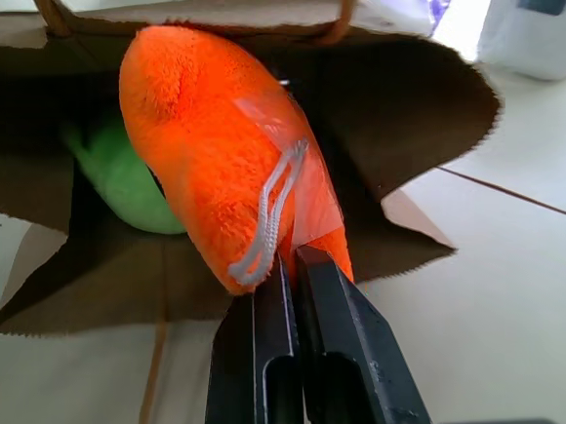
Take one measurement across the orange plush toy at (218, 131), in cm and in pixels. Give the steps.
Physical size: about 6.7 cm
Endpoints: (153, 26), (292, 250)
Size in the image = sqrt((292 - 153)^2 + (250 - 26)^2) = 264 px
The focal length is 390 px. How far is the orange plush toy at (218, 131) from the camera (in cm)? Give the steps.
Distance from the camera = focal length * physical size / size in the image = 390 * 6.7 / 264 = 9.9 cm
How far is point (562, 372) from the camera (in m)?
0.17
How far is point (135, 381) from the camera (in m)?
0.16
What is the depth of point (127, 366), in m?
0.17
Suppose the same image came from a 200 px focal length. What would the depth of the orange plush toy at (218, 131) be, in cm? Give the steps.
Distance from the camera = focal length * physical size / size in the image = 200 * 6.7 / 264 = 5.1 cm
